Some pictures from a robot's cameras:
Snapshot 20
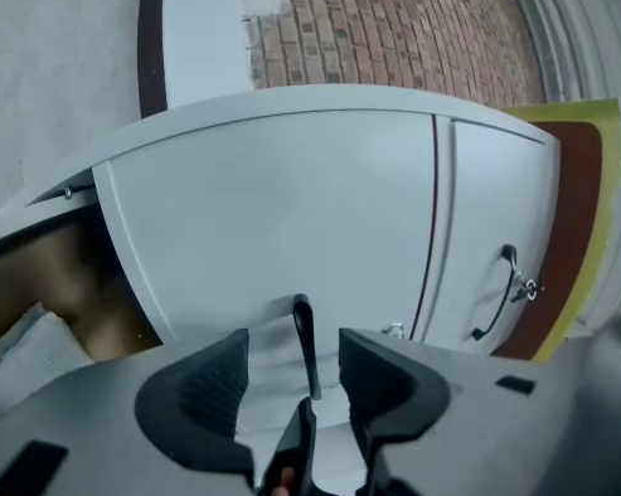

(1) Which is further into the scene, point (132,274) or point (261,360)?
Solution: point (261,360)
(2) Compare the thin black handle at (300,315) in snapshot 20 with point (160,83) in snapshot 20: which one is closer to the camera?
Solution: the thin black handle at (300,315) in snapshot 20
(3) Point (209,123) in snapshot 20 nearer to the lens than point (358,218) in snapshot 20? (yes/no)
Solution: yes
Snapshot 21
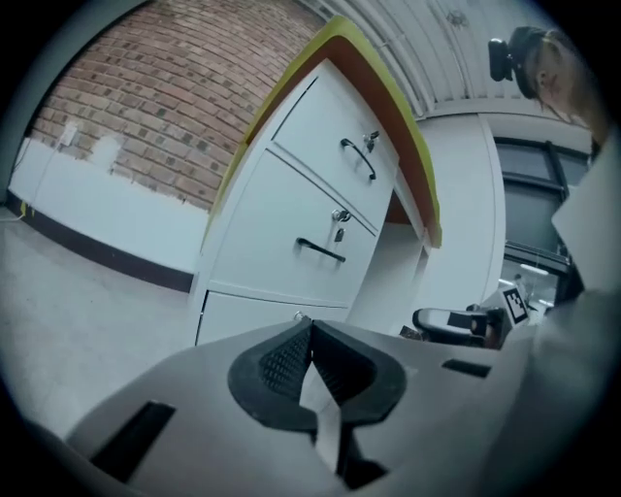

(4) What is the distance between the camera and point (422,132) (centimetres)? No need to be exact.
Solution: 139 cm
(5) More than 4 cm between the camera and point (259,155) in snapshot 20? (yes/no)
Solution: yes
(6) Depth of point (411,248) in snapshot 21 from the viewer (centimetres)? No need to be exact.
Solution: 71 cm
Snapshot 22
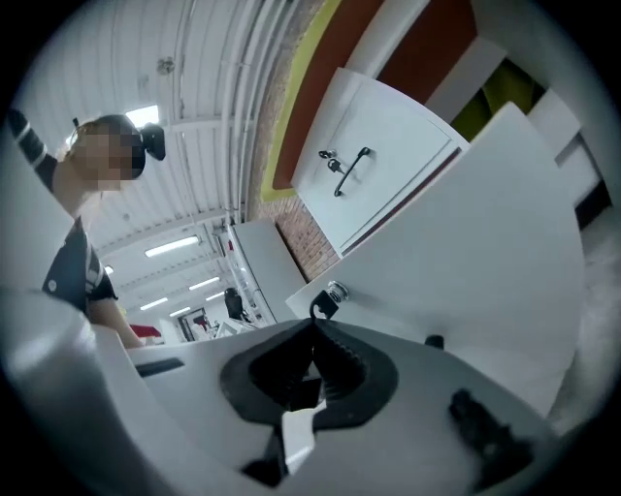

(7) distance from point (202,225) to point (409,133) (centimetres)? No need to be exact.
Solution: 382 cm
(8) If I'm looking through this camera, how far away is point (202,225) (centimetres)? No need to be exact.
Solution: 287 cm
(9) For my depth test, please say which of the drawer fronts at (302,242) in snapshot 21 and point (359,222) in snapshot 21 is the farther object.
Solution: point (359,222) in snapshot 21
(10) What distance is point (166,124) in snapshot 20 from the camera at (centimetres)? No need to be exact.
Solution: 6 cm
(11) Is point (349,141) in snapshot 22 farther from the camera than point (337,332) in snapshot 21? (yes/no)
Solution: yes
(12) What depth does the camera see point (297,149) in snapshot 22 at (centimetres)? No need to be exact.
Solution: 33 cm
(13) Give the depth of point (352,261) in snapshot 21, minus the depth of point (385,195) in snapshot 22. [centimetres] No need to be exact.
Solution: 9 cm
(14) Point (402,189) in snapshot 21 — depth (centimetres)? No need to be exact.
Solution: 43 cm
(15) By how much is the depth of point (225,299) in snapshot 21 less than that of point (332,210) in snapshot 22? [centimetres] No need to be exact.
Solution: 16 cm
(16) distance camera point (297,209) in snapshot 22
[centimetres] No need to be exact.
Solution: 143 cm
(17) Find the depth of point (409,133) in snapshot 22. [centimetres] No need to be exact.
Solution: 16 cm
